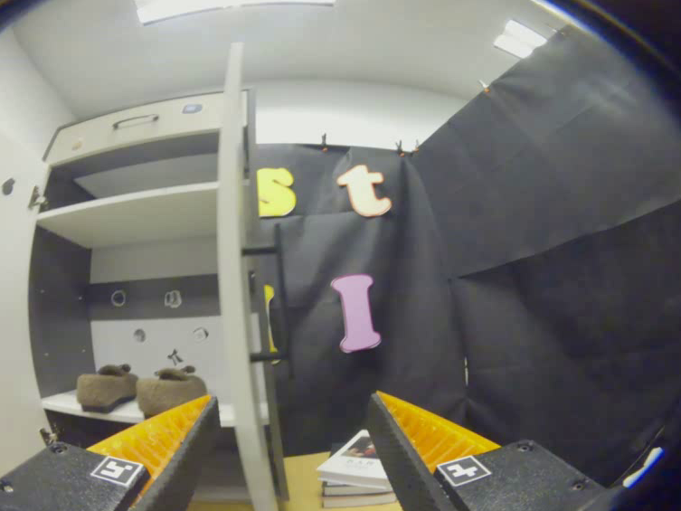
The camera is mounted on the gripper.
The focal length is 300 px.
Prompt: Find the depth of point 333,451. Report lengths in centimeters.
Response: 64.9cm

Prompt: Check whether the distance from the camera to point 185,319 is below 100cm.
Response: yes

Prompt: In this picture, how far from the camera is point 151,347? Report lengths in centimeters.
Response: 58.3cm

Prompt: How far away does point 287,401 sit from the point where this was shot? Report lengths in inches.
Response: 33.1in

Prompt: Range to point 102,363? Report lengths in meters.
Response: 0.530m

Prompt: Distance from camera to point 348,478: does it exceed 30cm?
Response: yes

